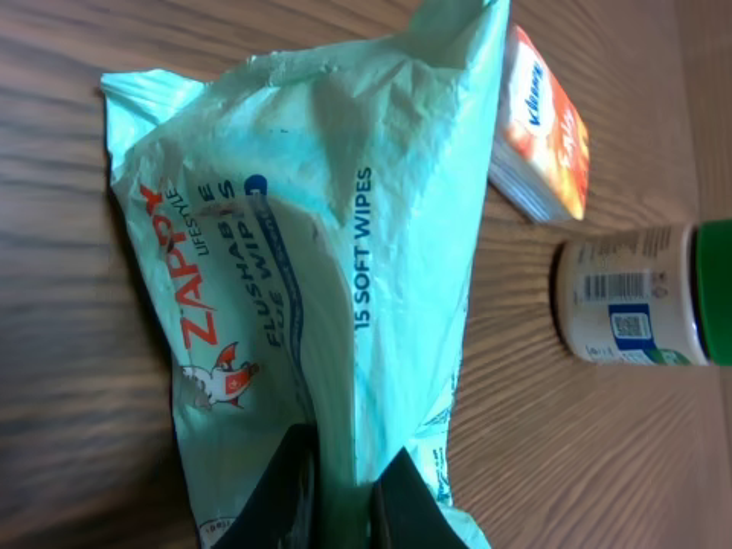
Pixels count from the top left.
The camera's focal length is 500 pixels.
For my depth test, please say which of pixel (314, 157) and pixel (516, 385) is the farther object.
pixel (516, 385)
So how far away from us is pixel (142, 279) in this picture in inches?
4.1
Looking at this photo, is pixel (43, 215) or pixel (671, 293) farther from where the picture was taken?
pixel (671, 293)
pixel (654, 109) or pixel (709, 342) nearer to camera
pixel (709, 342)
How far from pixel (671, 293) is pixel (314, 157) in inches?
7.9
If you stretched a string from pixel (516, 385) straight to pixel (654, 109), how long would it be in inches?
15.5
